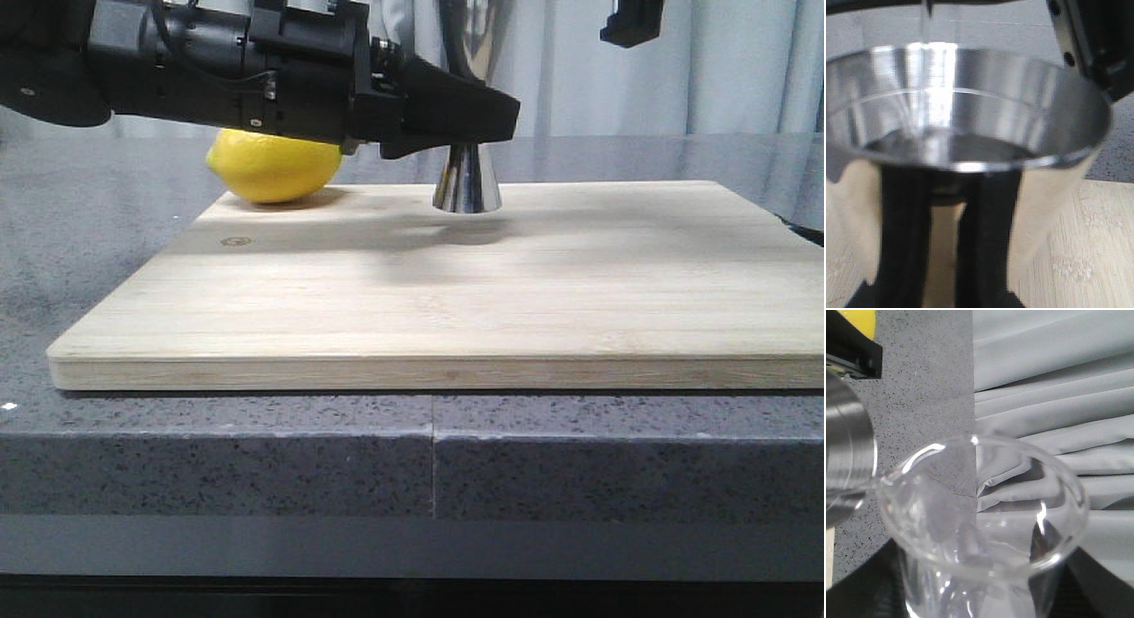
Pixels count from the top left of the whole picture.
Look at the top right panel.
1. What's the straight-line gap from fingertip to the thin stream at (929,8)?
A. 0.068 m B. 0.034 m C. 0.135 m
A.
